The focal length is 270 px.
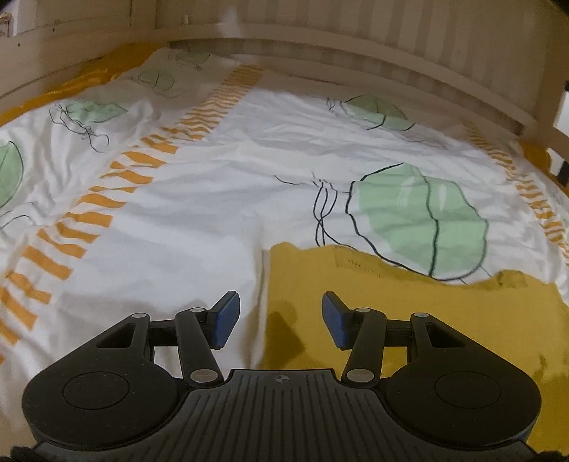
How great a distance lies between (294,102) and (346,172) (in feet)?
1.144

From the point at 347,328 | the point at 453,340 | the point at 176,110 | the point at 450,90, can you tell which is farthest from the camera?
the point at 450,90

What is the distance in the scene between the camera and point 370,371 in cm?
6.2

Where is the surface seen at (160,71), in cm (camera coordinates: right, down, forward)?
(-32.9, -45.2, 56.0)

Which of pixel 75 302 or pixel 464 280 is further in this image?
pixel 464 280

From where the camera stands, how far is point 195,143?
1.211 ft

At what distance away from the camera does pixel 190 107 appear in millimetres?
506

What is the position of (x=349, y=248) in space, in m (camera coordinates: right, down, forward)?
(0.066, 0.010, 0.250)

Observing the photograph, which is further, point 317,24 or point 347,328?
point 317,24

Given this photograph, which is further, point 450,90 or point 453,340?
point 450,90

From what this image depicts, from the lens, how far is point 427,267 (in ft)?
0.818

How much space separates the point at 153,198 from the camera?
0.268m

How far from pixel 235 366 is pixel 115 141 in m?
0.388

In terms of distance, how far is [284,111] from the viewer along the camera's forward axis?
1.788 ft

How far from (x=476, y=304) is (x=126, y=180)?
16.49 inches

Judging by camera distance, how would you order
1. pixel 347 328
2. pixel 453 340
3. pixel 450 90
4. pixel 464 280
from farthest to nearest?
pixel 450 90 > pixel 464 280 > pixel 347 328 > pixel 453 340

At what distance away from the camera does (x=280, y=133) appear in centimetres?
45.1

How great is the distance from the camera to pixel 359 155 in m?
0.406

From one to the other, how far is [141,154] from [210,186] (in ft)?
0.447

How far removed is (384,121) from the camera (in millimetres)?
588

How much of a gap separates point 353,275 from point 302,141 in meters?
0.281

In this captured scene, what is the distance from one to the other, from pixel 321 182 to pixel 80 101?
49.6cm

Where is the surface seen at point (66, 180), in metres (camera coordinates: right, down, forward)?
(-0.311, -0.084, 0.282)
